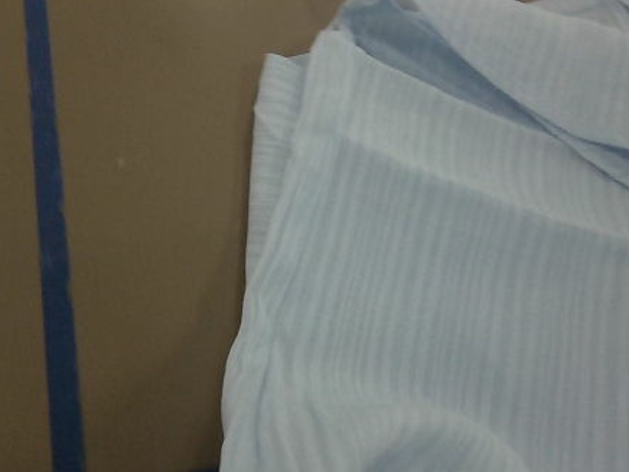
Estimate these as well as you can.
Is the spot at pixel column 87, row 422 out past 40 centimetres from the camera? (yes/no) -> no
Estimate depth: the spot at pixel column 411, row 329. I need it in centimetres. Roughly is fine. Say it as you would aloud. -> twenty-three centimetres
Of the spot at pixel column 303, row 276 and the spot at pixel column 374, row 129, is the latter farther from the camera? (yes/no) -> yes
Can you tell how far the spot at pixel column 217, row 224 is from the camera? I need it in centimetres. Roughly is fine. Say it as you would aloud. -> twenty-five centimetres
